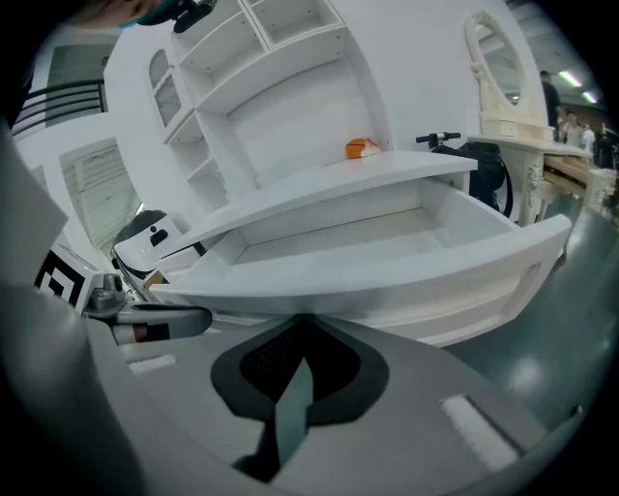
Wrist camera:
How far away does the point at x=228, y=200 sit from the point where this was shot?
34.7 inches.
How far does the point at x=408, y=178 sit from the point at x=228, y=200?
39.4 inches.
Report the point-to-point distance between the point at x=227, y=156 and the point at x=212, y=132.
5.4 inches.
Which of these two is further from the camera: the point at x=329, y=187, the point at x=227, y=156?
The point at x=227, y=156.
I'd like the distance from the camera to the point at x=408, y=178.
6.7 inches.
Compute the depth of the point at x=310, y=158 in camera coordinates.
26.3 inches.
How far does the camera sit from the point at x=212, y=132?
19.6 inches.
Quick one: depth of the point at x=219, y=148?
21.2 inches.
